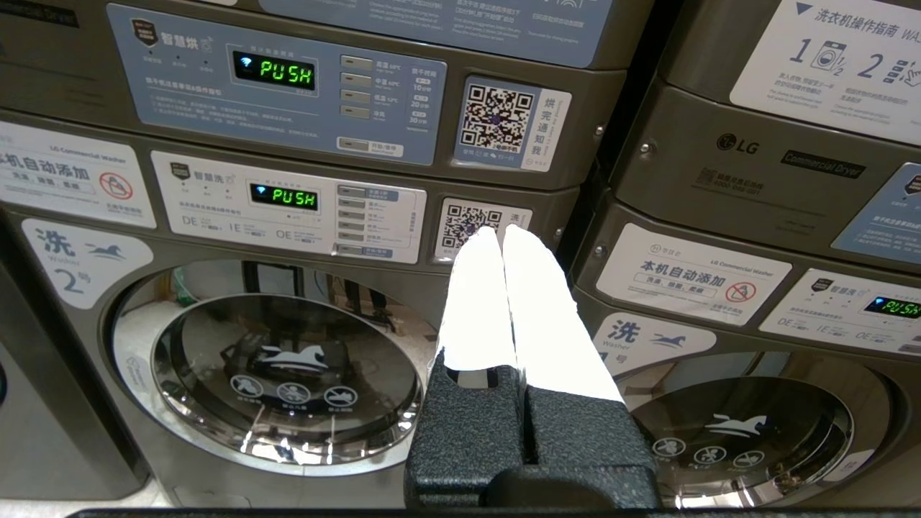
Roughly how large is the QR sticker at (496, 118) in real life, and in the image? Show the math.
True size ≈ 6.3 cm
Edge pixels: (464, 112), (527, 125)
Size in the image = √((527 − 464)² + (125 − 112)²) = 64 px
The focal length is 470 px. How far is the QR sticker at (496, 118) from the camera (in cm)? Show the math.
Distance = focal length × true size / size in the image = 470 × 6.3 / 64 = 46.3 cm
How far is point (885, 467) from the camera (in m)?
0.83
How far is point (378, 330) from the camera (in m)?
0.66
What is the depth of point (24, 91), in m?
0.43
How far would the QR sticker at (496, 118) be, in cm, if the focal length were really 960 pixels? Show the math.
Distance = focal length × true size / size in the image = 960 × 6.3 / 64 = 94.5 cm
